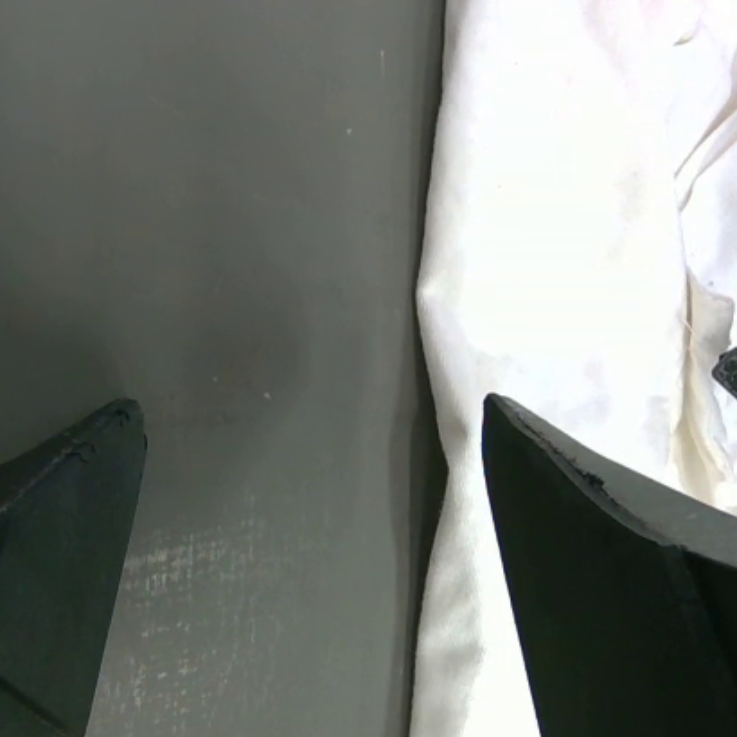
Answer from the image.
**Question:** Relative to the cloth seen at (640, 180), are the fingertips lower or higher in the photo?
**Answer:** lower

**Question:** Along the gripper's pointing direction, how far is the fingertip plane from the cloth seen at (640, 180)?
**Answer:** 0.091 metres

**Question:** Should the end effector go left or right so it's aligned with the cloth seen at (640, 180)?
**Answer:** right

